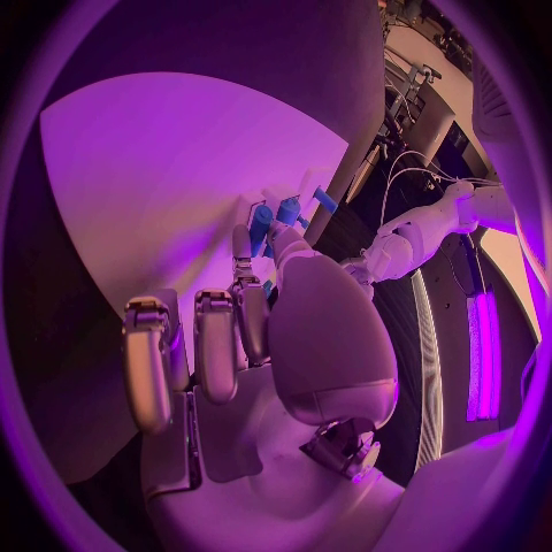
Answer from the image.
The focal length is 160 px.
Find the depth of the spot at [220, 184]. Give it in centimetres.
9.5

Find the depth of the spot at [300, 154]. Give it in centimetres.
14.8

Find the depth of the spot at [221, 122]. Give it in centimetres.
6.7

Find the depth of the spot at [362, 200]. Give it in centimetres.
207.3

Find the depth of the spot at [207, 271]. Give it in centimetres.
14.2

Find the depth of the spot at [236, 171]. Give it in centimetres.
9.9

